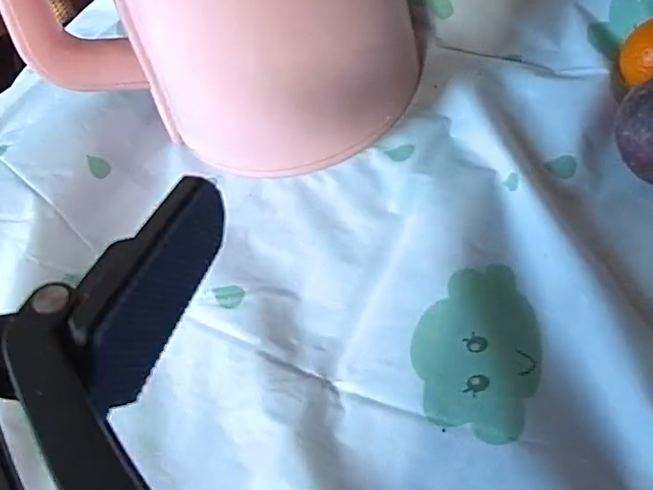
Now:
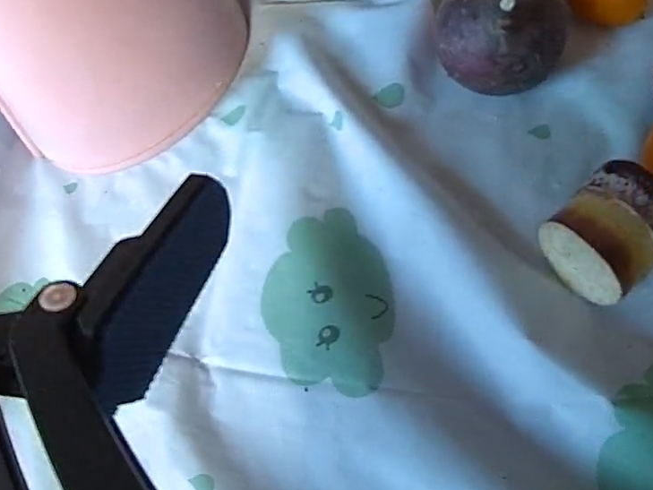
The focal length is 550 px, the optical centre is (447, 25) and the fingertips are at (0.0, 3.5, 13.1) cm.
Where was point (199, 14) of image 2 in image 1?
[384, 45]
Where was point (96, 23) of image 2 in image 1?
[290, 34]
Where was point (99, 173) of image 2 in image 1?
[247, 176]
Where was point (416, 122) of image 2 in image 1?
[583, 197]
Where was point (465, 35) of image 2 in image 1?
[652, 128]
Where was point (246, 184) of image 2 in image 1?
[409, 224]
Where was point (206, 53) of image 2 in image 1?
[383, 84]
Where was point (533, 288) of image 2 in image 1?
out of view
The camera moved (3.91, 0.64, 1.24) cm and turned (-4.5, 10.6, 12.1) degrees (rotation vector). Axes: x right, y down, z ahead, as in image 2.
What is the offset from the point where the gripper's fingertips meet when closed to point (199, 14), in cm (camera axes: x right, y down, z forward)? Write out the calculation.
Match in image 1: (384, 45)
Lens distortion: too large to triangulate
Depth ≈ 23.2 cm
Right of the camera ≈ -11.3 cm
Down from the camera ≈ -0.5 cm
Offset = (right, down, depth) − fingertips = (-11.3, -0.5, 23.2) − (0.0, 3.5, 13.1) = (-11.3, -4.0, 10.1) cm
Between the fingers? no
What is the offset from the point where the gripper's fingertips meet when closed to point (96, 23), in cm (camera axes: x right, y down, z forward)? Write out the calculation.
Match in image 1: (290, 34)
Lens distortion: too large to triangulate
Depth ≈ 18.5 cm
Right of the camera ≈ -13.9 cm
Down from the camera ≈ -0.1 cm
Offset = (right, down, depth) − fingertips = (-13.9, -0.1, 18.5) − (0.0, 3.5, 13.1) = (-13.9, -3.6, 5.4) cm
Between the fingers? no
